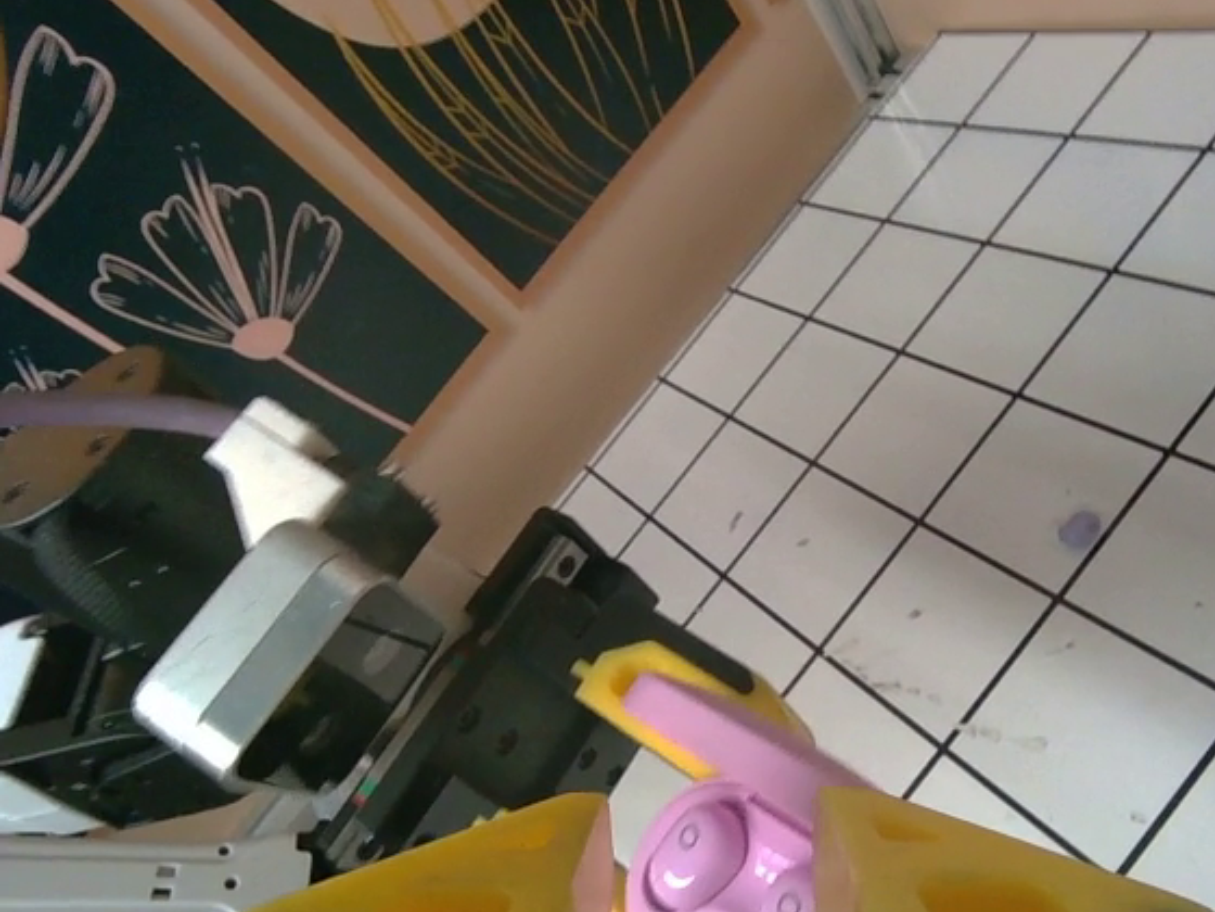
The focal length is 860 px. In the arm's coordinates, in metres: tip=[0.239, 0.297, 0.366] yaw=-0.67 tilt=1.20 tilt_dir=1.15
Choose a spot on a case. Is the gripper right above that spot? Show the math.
Case: at (736, 910)
Where the gripper would land: below the picture
Offset right in the picture ~ -0.034 m
Offset up in the picture ~ 0.009 m
Picture right, in the arm's axes = (cos(yaw), sin(yaw)) = (cos(-0.67), sin(-0.67)) = (0.784, -0.621)
Picture up, in the arm's axes = (-sin(yaw), cos(yaw)) = (0.621, 0.784)
Move = offset right * picture right + offset up * picture up = -0.034 * (0.784, -0.621) + 0.009 * (0.621, 0.784) = (-0.021, 0.028) m
Target = tip + move = (0.239, 0.297) + (-0.021, 0.028) = (0.218, 0.325) m
Length of the move = sqrt((-0.021)**2 + 0.028**2) = 0.035 m
Lined up (within 0.02 m)? 0.035 >= 0.02, so no
